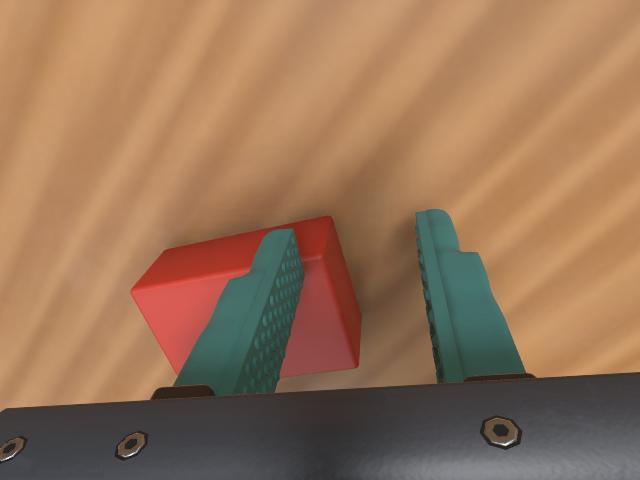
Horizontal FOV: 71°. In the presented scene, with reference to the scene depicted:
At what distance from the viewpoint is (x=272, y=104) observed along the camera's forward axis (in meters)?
0.166

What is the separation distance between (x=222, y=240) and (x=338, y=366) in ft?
0.236

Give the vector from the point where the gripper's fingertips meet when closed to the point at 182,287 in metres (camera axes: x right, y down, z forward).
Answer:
(-0.065, 0.016, 0.017)

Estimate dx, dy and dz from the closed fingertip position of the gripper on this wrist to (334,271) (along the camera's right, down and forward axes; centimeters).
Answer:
(-0.7, 1.0, 1.6)

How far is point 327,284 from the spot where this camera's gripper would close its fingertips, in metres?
0.020

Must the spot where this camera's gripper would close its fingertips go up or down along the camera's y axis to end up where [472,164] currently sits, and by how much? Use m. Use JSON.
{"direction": "up", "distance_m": 0.030}

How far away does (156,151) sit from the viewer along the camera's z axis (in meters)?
0.181

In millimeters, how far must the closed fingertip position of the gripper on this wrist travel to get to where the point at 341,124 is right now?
48

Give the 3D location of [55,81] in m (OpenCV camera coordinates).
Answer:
(-0.102, -0.061, 0.172)

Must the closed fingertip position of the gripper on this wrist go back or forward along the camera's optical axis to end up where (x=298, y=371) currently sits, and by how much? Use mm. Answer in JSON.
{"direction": "forward", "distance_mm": 31}

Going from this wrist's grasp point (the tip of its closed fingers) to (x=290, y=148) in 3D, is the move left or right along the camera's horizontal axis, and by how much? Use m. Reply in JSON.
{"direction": "left", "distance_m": 0.024}

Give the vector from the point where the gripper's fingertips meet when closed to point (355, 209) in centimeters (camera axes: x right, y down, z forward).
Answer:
(0.2, -1.4, 3.1)

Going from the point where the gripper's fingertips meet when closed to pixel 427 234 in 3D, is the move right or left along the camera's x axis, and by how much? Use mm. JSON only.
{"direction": "right", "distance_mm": 18}

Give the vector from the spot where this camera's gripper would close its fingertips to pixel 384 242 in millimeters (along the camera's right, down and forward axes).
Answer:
(15, -1, 36)

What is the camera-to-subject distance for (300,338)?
17.5 centimetres

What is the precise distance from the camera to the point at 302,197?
0.183 m

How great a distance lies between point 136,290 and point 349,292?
85mm

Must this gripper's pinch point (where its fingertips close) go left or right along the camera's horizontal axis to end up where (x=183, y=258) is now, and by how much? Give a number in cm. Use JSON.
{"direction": "left", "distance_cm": 7.0}

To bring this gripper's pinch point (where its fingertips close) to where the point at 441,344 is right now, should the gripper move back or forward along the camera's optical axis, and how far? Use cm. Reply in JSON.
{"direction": "back", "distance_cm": 6.4}

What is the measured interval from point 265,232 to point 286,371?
2.29 inches
